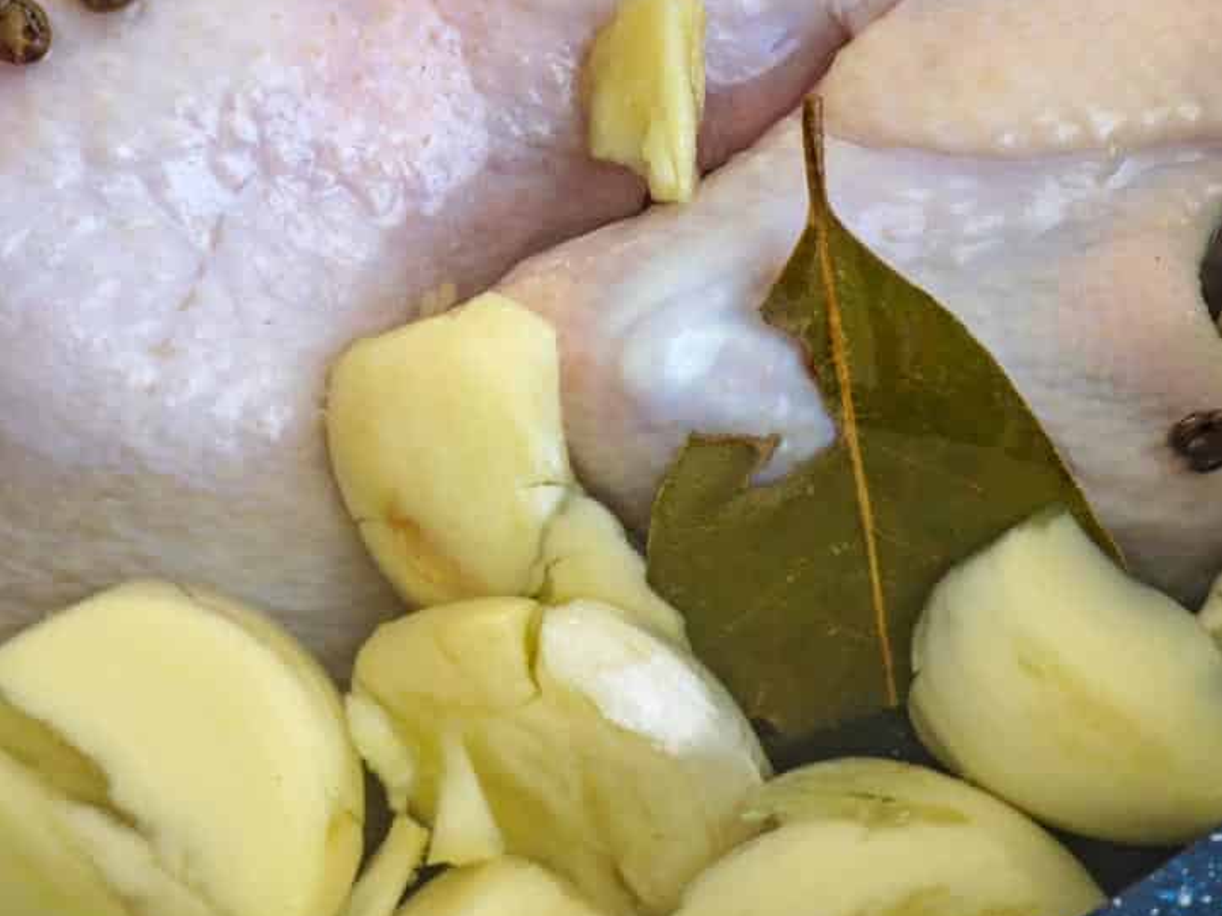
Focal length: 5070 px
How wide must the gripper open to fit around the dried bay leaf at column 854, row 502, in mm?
Roughly 41 mm.

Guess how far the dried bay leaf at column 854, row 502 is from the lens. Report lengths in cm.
The dried bay leaf at column 854, row 502 sits about 47.7 cm away.

